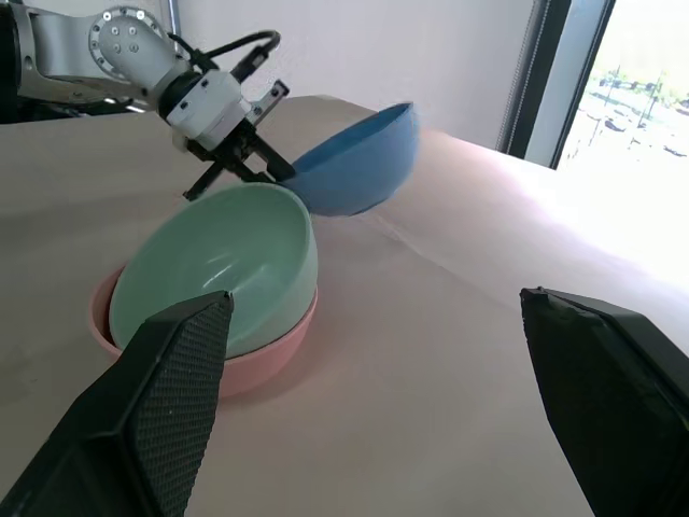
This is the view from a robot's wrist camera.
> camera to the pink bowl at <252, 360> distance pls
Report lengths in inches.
The camera is separated from the pink bowl at <252, 360> by 8.8 inches.
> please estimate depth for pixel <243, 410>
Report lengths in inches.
Looking through the camera, pixel <243, 410> is about 9.5 inches away.
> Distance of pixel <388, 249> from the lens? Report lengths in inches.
The photo places pixel <388, 249> at a depth of 15.9 inches.
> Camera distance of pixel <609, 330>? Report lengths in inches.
The depth of pixel <609, 330> is 2.8 inches.
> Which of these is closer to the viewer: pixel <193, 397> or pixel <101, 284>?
Between pixel <193, 397> and pixel <101, 284>, the one more in the foreground is pixel <193, 397>.
